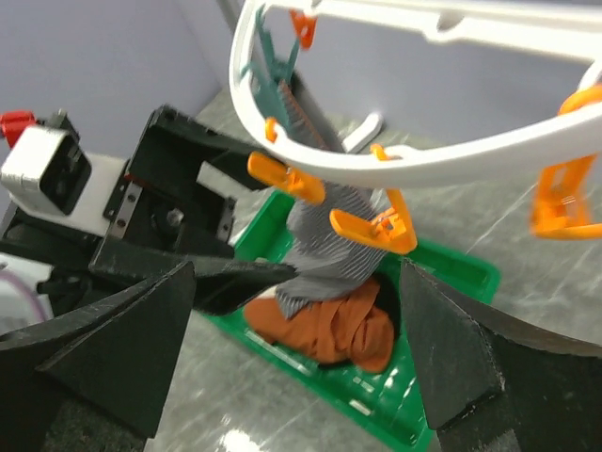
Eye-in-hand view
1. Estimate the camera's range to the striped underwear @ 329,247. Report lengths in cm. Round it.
Approximately 47 cm.
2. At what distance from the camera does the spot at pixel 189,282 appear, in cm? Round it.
The spot at pixel 189,282 sits about 14 cm away.
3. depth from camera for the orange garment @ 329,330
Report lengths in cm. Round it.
50 cm from the camera.
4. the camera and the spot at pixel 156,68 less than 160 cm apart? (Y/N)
Y.
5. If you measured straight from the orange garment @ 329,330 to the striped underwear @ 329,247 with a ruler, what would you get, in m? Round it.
The distance is about 0.12 m.
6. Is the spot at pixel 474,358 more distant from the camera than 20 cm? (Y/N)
N.
